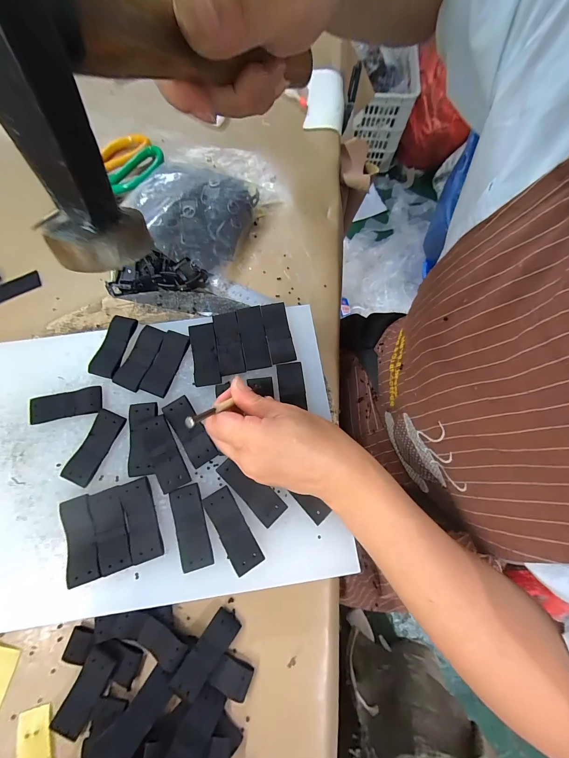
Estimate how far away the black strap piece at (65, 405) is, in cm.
27.6
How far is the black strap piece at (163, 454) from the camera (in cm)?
26.1
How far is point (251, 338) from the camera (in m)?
0.292
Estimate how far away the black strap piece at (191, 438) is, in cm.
26.8
